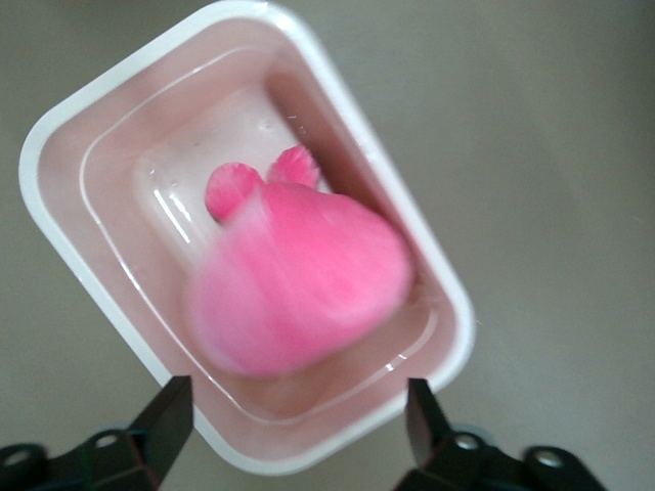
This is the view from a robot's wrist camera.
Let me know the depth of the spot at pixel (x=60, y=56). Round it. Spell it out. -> Thirty-nine centimetres
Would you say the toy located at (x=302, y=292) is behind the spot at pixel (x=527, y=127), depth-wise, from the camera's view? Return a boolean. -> False
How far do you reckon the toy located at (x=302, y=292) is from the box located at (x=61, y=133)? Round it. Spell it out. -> Twenty-one centimetres
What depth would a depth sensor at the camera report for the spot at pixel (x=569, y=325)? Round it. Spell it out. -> Forty-seven centimetres
